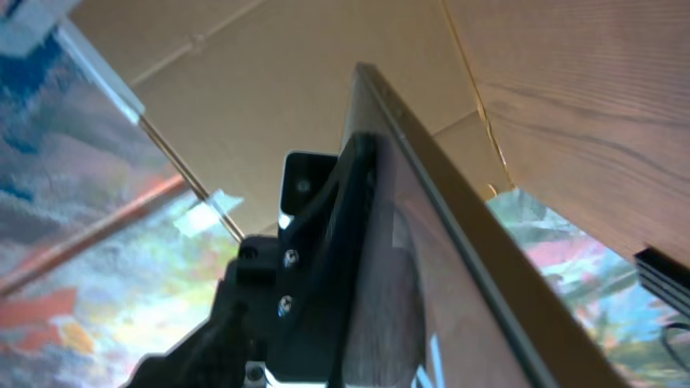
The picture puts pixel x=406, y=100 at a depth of 27.7 in.
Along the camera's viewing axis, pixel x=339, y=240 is 4.6 in out.
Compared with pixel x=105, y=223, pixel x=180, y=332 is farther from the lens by 5.2 in.
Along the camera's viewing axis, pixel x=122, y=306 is 32.2 in out.
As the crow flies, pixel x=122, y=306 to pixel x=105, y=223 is 8.7 in.
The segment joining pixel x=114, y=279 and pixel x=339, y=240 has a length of 34.0 in.
